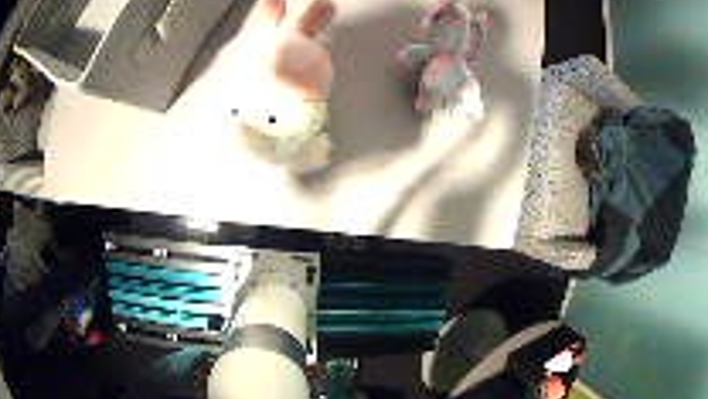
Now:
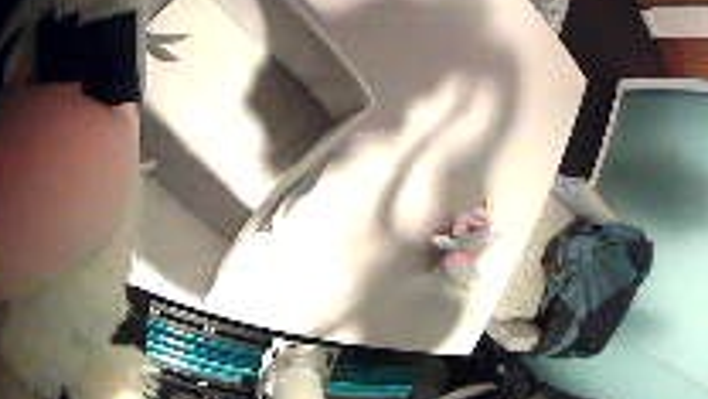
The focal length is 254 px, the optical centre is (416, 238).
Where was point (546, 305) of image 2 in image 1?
[595, 215]
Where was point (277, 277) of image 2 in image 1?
[207, 144]
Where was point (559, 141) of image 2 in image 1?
out of view
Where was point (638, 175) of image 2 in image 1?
[651, 66]
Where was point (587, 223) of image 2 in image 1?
[614, 114]
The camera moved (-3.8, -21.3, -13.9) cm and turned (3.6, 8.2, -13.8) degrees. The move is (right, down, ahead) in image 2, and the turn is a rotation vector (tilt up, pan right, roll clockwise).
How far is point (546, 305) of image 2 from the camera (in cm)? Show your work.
In image 1: (595, 215)
Lens distortion: too large to triangulate
Depth ≈ 124.3 cm
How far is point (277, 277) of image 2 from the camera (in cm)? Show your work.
In image 1: (207, 144)
Lens distortion: too large to triangulate
Depth ≈ 34.5 cm
